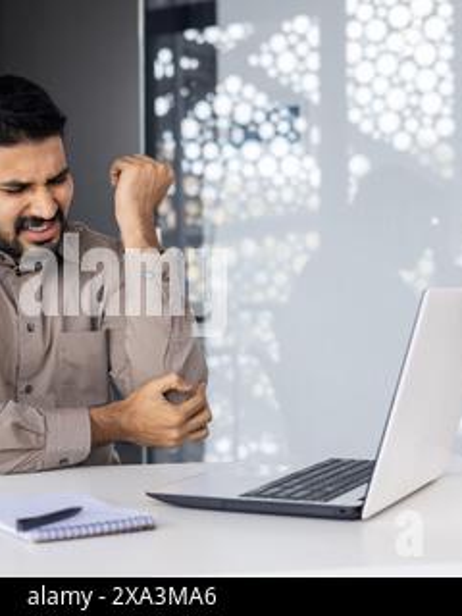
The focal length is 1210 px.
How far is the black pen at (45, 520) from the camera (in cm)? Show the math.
Edge pixels: (15, 526), (82, 510)
Real span parallel to the image plane ~ 8.1 cm
Span in pixels = sqrt((82 - 15)**2 + (526 - 510)**2) = 69 px
Depth = focal length * real span / span in pixels = 1210 * 8.1 / 69 = 142.0 cm
